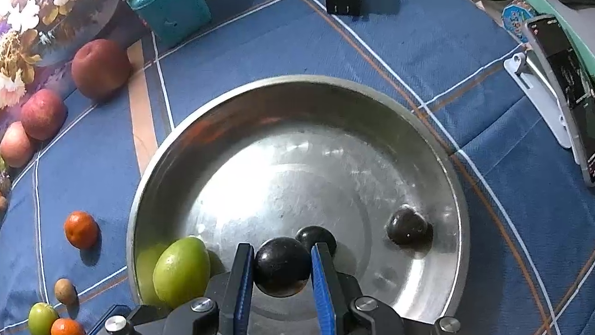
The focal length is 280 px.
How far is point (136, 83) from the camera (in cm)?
29.7
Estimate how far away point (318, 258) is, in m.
0.110
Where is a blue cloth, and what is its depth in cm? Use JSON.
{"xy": [460, 96], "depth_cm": 20.6}
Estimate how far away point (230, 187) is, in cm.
22.2
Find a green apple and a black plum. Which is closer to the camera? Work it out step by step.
Green apple: at (182, 269), depth ≈ 17.1 cm
Black plum: at (281, 269), depth ≈ 11.2 cm
Compare the depths: 11.2 < 17.1
Closer to the camera: black plum
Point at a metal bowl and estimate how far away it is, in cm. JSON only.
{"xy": [276, 156], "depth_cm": 22.2}
